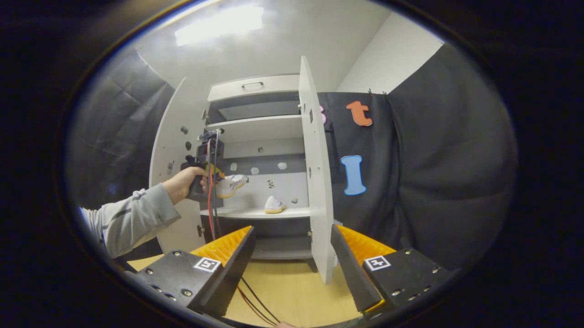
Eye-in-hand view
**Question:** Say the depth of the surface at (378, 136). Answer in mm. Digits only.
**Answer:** 1029

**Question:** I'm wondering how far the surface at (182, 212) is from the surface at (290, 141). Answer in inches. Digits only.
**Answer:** 28.8

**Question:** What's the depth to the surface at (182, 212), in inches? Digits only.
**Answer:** 15.2

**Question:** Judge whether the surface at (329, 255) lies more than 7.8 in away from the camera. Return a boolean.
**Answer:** true

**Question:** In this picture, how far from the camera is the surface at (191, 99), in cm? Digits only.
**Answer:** 46.0

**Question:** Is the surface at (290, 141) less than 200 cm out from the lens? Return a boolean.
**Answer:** true

